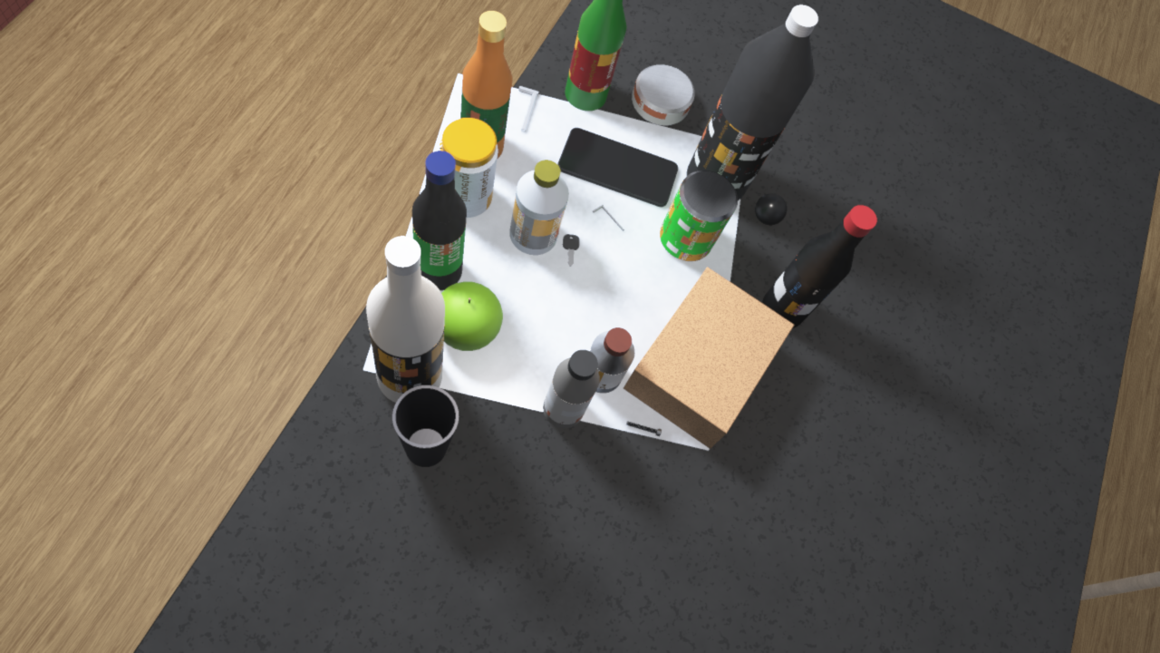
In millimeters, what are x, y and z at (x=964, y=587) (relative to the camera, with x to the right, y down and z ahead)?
(455, 308, 1021)

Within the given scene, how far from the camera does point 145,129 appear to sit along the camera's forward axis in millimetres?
2058

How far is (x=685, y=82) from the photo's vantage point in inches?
48.01

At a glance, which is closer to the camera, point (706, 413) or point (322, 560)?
point (322, 560)

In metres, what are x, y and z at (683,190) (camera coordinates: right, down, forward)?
(0.126, -0.166, 1.052)

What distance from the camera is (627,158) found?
46.58 inches

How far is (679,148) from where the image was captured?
1214 millimetres

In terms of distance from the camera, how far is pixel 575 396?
3.033 ft

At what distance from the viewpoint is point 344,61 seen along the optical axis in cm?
222.9

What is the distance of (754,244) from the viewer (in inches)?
46.07

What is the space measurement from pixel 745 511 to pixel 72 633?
133.2 centimetres

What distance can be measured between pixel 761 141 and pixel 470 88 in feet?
1.17

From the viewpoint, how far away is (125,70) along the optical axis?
211.4 centimetres

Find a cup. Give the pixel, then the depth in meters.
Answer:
(425, 423), 0.978 meters

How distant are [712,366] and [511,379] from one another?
239 millimetres

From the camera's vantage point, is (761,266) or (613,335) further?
(761,266)

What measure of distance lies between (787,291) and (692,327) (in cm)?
13.2

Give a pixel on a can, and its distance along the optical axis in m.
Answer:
(662, 94), 1.204 m

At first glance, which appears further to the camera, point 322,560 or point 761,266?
point 761,266
